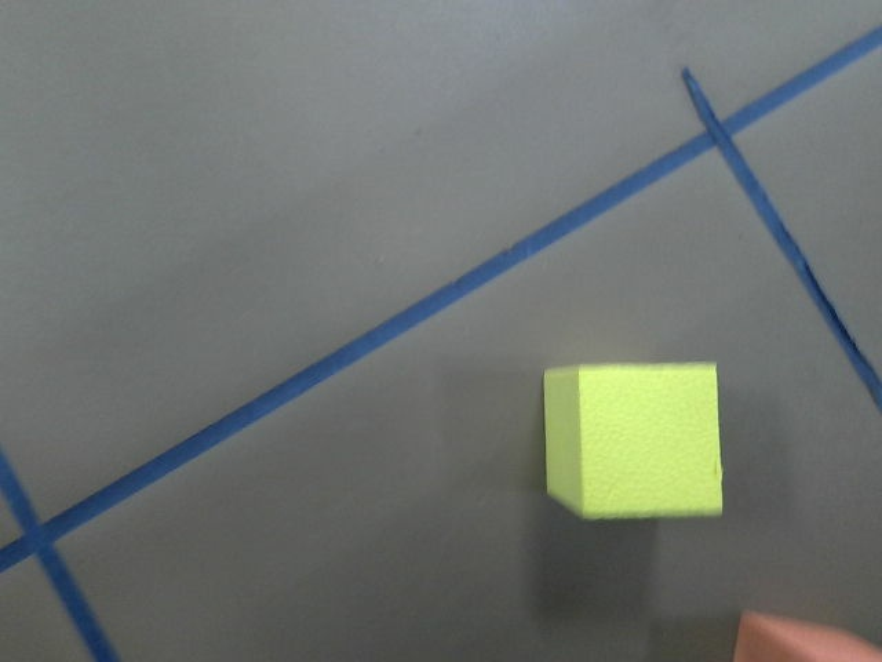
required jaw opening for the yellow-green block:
80 millimeters.
